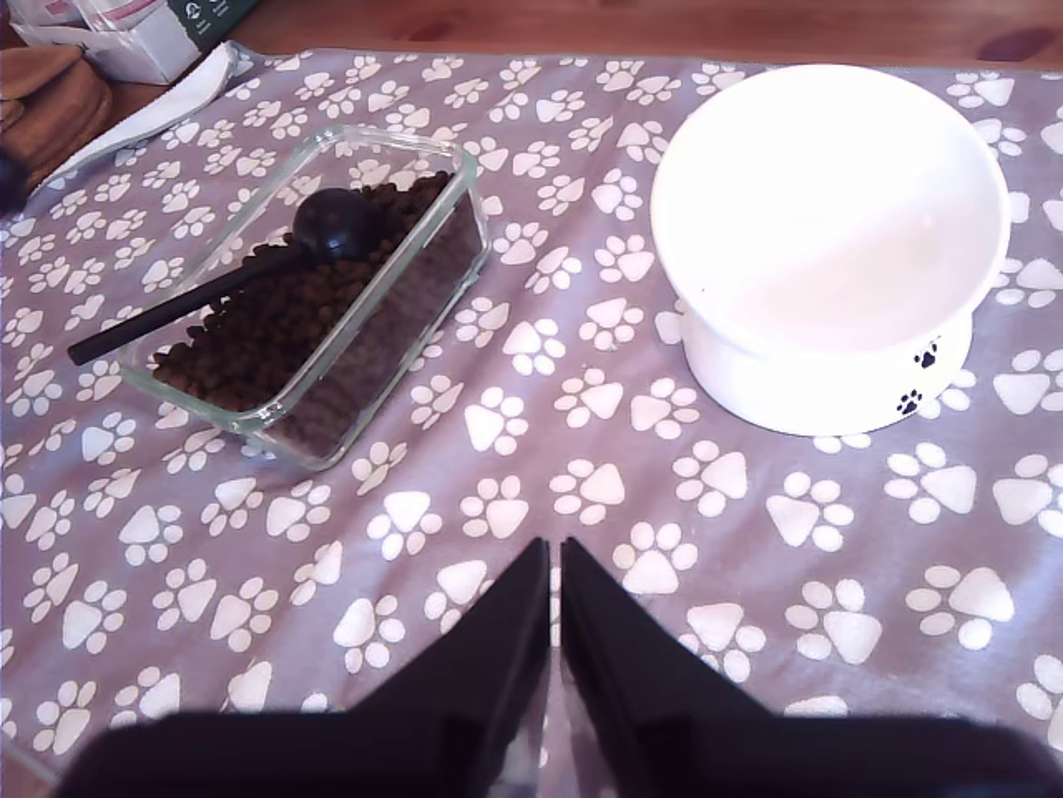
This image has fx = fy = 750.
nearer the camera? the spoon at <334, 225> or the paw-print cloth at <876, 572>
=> The paw-print cloth
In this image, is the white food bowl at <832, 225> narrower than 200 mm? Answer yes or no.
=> Yes
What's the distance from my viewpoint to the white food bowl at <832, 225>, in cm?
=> 31.8 cm
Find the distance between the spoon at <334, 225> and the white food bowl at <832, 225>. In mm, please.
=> 241 mm
